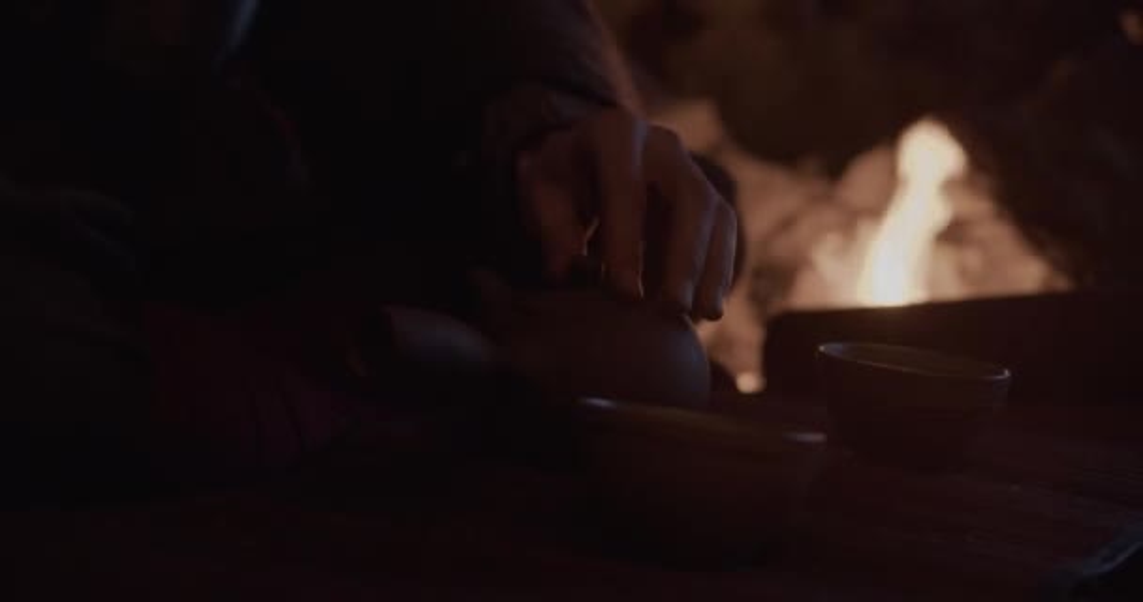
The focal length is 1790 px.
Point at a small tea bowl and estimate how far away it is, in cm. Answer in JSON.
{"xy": [908, 401], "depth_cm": 86.8}
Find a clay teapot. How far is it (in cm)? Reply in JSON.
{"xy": [596, 345], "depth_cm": 80.8}
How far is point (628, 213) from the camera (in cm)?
84.8
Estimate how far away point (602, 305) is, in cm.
82.3
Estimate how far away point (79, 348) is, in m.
0.834
